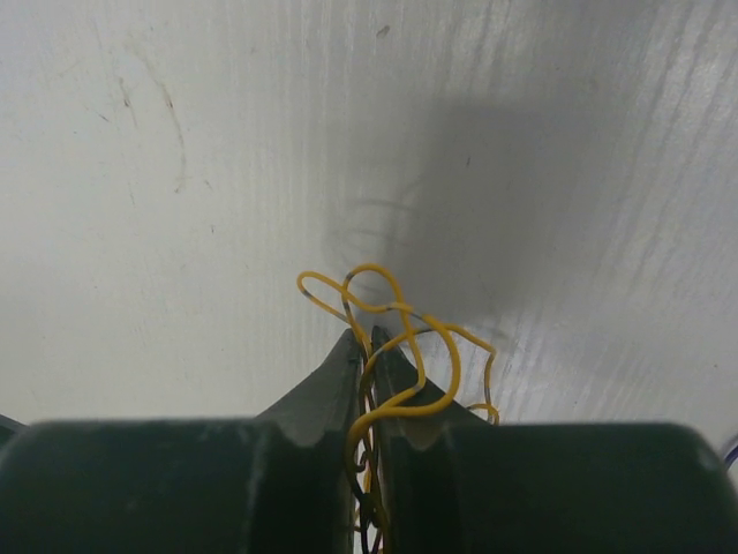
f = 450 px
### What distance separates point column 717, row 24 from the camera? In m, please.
0.083 m, roughly.

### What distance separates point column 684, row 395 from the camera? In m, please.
Estimated at 0.123 m.

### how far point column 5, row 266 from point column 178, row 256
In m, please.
roughly 0.109 m

